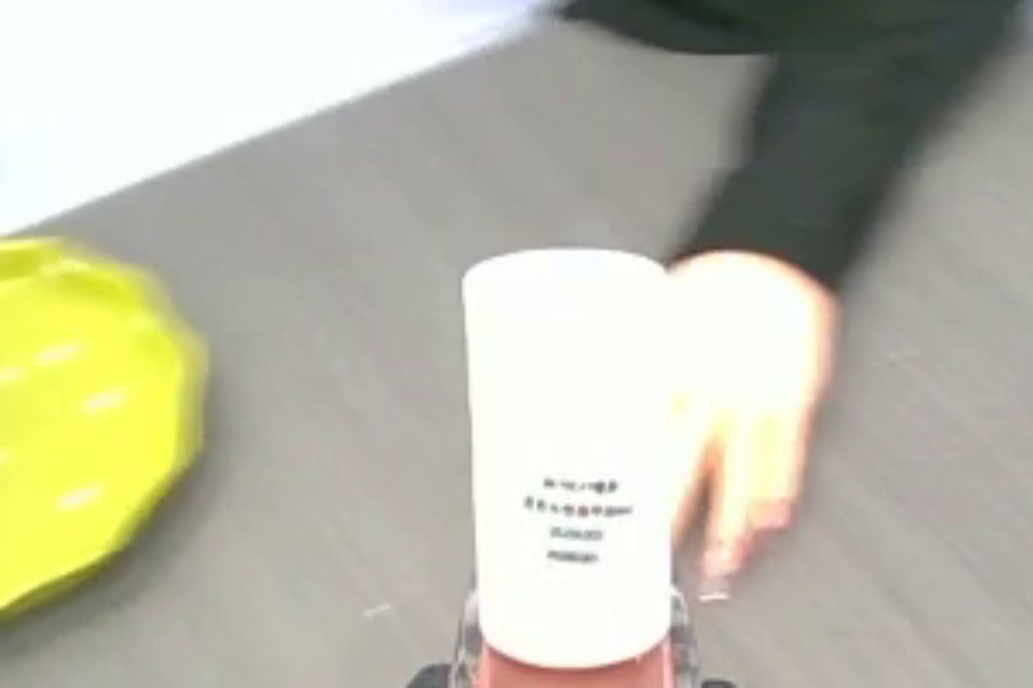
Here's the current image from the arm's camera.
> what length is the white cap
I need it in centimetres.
3.3
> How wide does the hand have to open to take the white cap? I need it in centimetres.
1.5
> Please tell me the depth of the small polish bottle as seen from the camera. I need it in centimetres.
10.9
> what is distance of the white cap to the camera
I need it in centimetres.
9.8
